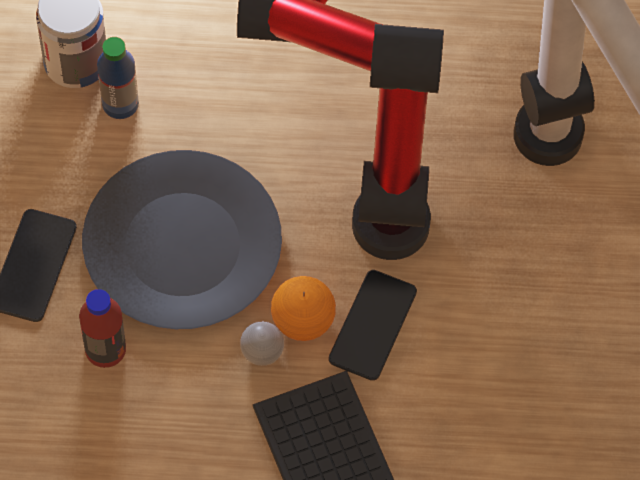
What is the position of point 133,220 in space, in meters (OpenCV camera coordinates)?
(-0.248, -0.026, 3.231)

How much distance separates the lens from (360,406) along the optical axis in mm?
3109

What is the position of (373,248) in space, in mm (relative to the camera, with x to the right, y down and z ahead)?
(70, 11, 3195)

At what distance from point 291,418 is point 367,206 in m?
0.289

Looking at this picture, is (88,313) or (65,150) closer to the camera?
(88,313)

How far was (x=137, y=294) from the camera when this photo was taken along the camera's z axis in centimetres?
317.7

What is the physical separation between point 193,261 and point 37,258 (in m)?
0.205

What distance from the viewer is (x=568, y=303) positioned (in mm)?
3194

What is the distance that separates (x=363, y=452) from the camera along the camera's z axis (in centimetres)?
307.8

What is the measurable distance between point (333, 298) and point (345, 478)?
237 mm

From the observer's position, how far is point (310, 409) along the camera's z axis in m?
3.106

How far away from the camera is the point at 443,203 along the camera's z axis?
3255 millimetres

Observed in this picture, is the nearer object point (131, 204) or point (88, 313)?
point (88, 313)

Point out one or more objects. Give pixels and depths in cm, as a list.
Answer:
- phone (34, 264): 319.5 cm

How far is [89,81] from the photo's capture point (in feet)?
10.858

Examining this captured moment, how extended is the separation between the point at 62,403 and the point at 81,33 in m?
0.490

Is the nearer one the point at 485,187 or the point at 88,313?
the point at 88,313

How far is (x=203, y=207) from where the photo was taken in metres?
3.241
